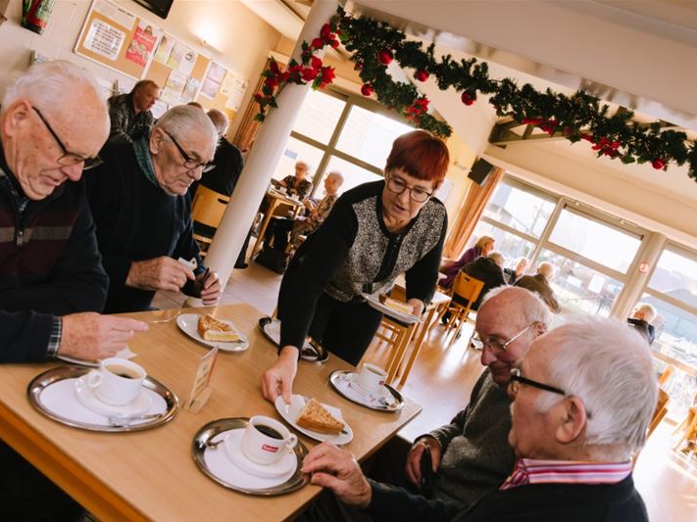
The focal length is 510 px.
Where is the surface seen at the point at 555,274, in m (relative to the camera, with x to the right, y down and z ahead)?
(4.18, 0.28, 10.50)

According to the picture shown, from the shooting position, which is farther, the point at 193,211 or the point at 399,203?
the point at 193,211

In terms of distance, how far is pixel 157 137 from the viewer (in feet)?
5.84

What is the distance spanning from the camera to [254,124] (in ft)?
28.8

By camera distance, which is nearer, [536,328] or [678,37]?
[536,328]

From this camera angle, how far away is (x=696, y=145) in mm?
3217

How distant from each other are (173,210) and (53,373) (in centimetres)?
104

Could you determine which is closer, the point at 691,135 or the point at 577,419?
the point at 577,419

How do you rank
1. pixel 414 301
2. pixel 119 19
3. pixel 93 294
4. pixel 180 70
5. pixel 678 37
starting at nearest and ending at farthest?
pixel 93 294 < pixel 414 301 < pixel 678 37 < pixel 119 19 < pixel 180 70

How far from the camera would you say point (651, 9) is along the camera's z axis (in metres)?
3.10

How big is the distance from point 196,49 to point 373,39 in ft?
14.2

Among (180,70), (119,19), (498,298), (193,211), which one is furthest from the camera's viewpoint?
(180,70)

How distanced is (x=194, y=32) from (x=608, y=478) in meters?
7.24

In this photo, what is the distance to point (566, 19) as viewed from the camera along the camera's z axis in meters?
3.29

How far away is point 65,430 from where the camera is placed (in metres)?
0.86

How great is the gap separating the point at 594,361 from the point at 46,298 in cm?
124

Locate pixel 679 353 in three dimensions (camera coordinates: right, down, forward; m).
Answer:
(6.21, 1.73, 9.79)

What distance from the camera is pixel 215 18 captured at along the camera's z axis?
7.10 metres

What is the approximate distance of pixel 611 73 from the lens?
128 inches

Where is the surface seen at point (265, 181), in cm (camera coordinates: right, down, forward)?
(-63, -60, 384)

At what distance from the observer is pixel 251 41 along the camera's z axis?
811cm

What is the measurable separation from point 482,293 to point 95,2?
5.80 metres

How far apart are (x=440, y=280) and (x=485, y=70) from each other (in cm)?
440
